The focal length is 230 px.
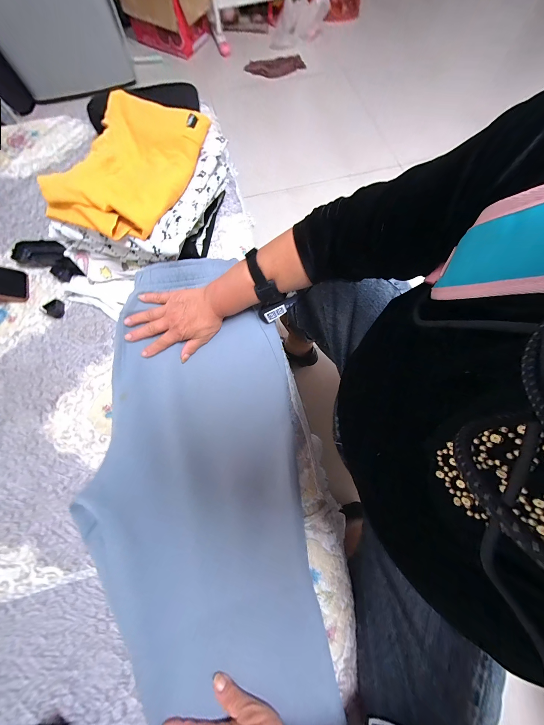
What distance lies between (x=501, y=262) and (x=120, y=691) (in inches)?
25.08

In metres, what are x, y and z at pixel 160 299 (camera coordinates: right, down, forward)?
(-0.195, -0.111, 0.409)

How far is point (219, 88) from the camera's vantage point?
126.7 cm

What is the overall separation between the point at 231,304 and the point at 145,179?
0.889ft

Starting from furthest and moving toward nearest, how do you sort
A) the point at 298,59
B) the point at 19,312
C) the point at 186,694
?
1. the point at 298,59
2. the point at 19,312
3. the point at 186,694

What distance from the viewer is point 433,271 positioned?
22.5 centimetres

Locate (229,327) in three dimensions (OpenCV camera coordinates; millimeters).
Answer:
(-79, -65, 437)

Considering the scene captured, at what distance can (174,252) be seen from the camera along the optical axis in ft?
1.291

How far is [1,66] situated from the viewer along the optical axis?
0.981 meters

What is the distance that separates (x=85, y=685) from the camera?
316 mm

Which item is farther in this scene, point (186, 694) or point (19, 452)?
point (19, 452)

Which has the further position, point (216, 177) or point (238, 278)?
point (216, 177)

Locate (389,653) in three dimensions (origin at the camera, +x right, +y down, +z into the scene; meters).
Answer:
(0.155, 0.381, 0.308)

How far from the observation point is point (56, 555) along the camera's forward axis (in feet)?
1.150

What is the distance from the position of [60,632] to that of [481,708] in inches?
21.22

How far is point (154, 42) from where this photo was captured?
1137mm

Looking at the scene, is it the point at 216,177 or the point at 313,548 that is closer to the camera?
the point at 313,548

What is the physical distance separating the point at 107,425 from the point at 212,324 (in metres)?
0.258

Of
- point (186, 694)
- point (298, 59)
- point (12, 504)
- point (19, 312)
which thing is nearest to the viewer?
point (186, 694)

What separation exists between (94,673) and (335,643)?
1.089ft

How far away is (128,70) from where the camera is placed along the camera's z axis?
1115 millimetres

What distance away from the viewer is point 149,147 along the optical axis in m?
0.417

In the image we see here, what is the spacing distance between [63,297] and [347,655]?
77.4 cm
